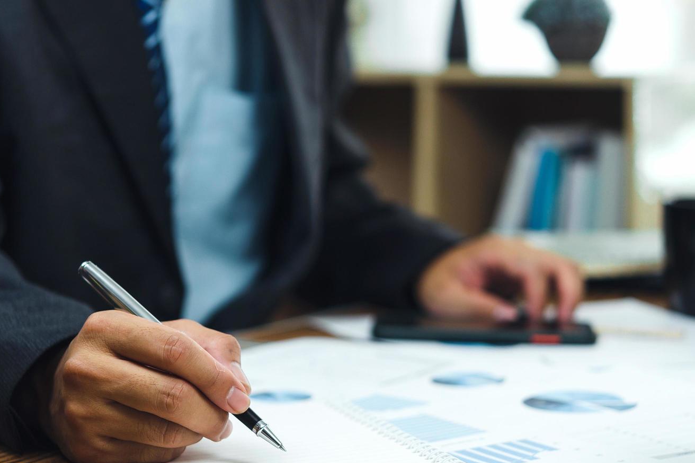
In three-dimensional space, how far apart are the surface at (149,437) and the silver pen at (141,311)? Report lengths in centimetres. Answer in JSON.

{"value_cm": 7.0}

Estimate the camera's range to the silver pen at (141,311). Report lengths in centimetres. Answer in JSON.

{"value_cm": 64.7}

What's the z-distance of the surface at (4,375) from the camera? Report lengths in centimetres. Answer in JSON.

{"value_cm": 65.9}

I'd like to know which is nearer the camera: the surface at (70,9) or the surface at (16,435). Answer in JSON.

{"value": "surface at (16,435)"}

how far between the surface at (70,9) and the surface at (4,375)
Report lengths in centimetres. Answer in JSON.

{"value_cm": 34.9}

What depth does the camera see the surface at (149,437) at? Report lengths in centimetres. Answer in JSON.

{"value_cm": 61.1}

